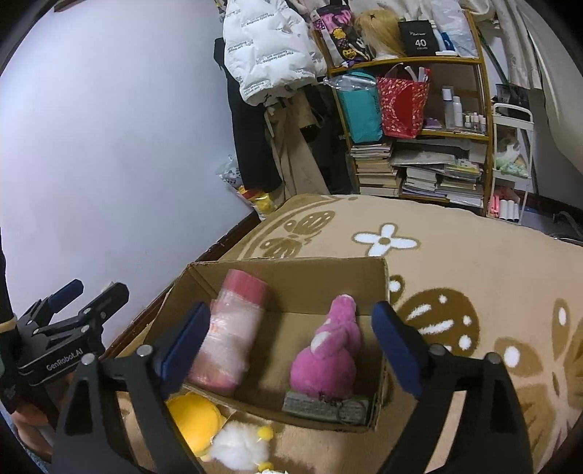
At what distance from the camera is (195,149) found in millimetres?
1036

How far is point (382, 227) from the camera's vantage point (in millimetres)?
388

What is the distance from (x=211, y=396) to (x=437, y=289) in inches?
11.38

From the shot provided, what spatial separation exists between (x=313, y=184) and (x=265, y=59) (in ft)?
2.173

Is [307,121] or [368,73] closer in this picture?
[368,73]

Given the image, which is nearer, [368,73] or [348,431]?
[348,431]

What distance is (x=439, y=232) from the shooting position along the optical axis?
32.6 cm

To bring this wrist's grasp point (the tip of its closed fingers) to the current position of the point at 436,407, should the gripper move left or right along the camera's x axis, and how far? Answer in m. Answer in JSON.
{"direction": "right", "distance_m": 0.041}

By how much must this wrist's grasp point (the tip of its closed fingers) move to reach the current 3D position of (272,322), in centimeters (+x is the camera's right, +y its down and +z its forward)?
(-2.8, 7.6, 17.1)

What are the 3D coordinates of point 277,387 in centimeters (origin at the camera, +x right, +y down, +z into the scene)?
(-1.6, 17.1, 22.6)

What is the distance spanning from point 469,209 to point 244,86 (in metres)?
1.108

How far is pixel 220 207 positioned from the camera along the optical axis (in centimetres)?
123.5

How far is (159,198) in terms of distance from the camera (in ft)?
3.181

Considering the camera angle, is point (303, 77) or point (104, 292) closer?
point (104, 292)

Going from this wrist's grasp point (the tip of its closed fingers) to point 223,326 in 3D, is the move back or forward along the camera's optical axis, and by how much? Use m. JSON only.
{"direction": "forward", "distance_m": 0.077}

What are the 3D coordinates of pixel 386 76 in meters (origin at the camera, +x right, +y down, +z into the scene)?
(0.367, -0.641, 0.635)

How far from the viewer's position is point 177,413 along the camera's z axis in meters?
0.184

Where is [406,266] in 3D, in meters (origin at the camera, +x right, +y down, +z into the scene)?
(0.170, 0.036, 0.299)

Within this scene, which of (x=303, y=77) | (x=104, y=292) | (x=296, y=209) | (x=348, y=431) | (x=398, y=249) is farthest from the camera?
(x=303, y=77)

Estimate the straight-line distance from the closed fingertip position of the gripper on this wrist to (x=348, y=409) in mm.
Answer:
109

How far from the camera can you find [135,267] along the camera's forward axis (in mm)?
940

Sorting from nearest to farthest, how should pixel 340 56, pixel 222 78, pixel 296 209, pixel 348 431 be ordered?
1. pixel 348 431
2. pixel 296 209
3. pixel 340 56
4. pixel 222 78

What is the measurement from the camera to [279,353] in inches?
10.29

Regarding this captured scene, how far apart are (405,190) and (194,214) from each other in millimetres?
1088

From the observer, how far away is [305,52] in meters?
0.599

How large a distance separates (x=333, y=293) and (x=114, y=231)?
1069 millimetres

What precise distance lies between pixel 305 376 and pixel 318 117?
114.3cm
